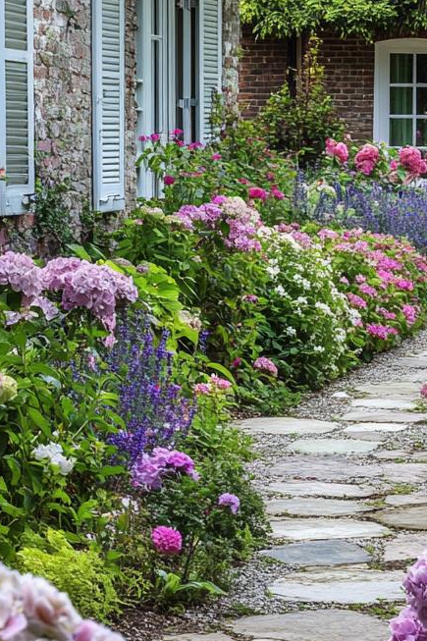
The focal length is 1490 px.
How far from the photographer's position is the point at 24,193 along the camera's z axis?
7862mm

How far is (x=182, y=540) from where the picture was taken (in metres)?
5.19

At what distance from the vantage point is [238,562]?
5477 millimetres

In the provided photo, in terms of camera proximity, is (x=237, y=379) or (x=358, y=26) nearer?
(x=237, y=379)

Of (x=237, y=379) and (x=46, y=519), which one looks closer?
(x=46, y=519)

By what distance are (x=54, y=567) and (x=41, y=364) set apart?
0.60 m

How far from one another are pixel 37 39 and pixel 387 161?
7.80 metres

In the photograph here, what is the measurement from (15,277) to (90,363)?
4.89 ft

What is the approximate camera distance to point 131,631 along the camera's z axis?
15.3 feet

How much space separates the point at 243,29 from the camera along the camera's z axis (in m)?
18.0

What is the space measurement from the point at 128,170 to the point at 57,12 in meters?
1.63

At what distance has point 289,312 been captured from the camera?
9348 millimetres

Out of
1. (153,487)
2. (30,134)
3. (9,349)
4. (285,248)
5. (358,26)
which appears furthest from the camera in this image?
(358,26)

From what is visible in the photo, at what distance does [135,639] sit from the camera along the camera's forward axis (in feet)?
15.1

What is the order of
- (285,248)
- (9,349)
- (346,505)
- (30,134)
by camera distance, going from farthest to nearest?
(285,248), (30,134), (346,505), (9,349)

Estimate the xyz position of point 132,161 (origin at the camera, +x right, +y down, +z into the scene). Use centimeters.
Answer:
(-55, -108, 1008)

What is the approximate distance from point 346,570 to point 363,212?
28.2ft

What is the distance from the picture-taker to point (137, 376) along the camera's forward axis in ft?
19.5

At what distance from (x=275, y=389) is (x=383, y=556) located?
327 cm

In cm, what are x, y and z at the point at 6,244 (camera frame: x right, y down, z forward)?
(-106, -39, 767)

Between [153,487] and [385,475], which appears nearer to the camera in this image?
[153,487]

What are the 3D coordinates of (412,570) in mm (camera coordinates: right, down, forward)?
(464, 583, 3450)

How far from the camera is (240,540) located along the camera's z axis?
18.0 feet
